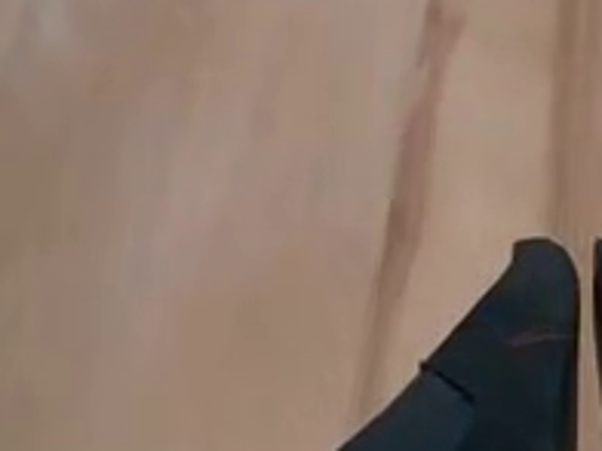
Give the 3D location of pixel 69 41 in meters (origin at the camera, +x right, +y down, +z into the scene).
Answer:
(-0.068, -0.056, 0.310)

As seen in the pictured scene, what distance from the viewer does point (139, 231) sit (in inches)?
11.06

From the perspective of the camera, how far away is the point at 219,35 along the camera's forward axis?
0.320 metres

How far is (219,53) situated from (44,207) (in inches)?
2.88

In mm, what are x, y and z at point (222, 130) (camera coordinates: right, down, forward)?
(-22, -29, 302)

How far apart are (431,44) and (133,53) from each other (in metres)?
0.097

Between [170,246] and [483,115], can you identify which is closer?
[170,246]

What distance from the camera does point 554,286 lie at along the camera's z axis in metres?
0.090

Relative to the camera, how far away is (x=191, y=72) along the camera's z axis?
1.022ft

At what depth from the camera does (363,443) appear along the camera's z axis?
66mm

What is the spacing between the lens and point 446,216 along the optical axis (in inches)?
11.76

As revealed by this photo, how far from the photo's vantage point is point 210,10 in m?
0.325

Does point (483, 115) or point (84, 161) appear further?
point (483, 115)

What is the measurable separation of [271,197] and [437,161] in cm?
5.4

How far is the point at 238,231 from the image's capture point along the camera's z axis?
0.935ft

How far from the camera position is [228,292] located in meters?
0.275

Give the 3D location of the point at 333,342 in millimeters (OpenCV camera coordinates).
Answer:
(10, 31, 272)

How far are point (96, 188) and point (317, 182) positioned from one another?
0.200ft

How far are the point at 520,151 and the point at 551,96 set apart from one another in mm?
28

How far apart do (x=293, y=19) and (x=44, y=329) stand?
128 mm
